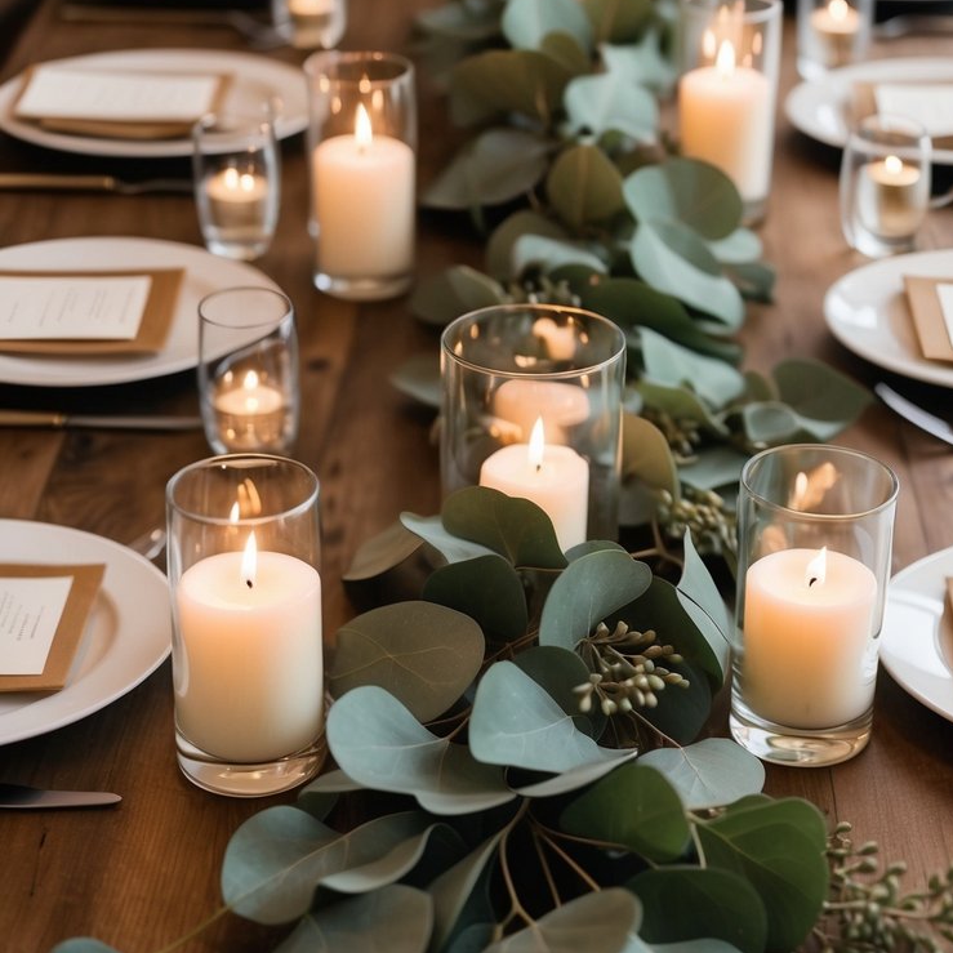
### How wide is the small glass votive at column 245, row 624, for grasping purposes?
Approx. 0.07m.

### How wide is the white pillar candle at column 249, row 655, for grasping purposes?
Approx. 0.07m.

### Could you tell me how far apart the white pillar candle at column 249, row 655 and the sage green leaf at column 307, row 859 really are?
Approx. 0.11m.

